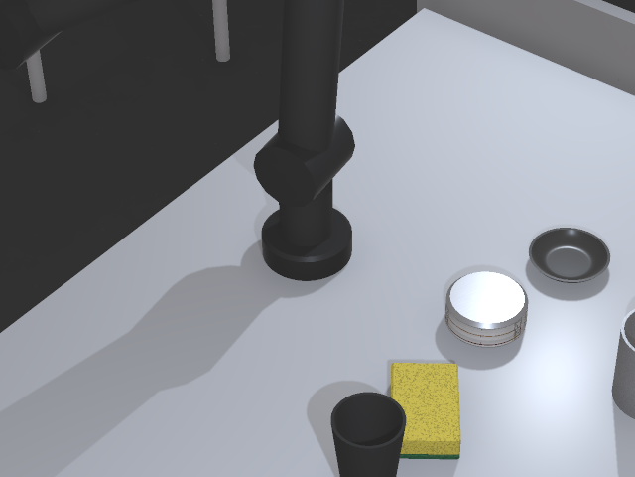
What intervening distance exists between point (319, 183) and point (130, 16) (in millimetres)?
1877

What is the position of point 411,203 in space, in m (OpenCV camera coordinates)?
(0.107, -0.040, 1.887)

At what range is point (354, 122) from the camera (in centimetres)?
200.0

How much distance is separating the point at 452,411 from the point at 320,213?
275 millimetres

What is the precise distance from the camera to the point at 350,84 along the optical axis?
6.746ft

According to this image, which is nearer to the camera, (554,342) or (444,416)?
(444,416)

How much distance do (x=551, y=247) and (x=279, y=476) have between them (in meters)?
0.43

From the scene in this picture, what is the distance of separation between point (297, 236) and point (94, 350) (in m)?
0.25

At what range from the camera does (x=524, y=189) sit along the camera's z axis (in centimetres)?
190.2

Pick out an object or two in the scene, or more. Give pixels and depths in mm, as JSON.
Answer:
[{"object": "sponge", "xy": [428, 408], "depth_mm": 1613}, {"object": "can", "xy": [486, 309], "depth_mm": 1706}]

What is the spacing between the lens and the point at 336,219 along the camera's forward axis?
5.956ft

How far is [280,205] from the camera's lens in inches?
69.62

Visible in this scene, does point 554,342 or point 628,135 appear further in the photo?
point 628,135

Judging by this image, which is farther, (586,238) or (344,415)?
(586,238)

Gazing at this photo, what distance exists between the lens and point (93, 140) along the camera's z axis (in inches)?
125.11

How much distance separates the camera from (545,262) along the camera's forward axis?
1803 mm

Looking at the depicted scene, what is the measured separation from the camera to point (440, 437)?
1585 mm

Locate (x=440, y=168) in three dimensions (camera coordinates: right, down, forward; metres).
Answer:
(0.143, -0.081, 1.933)
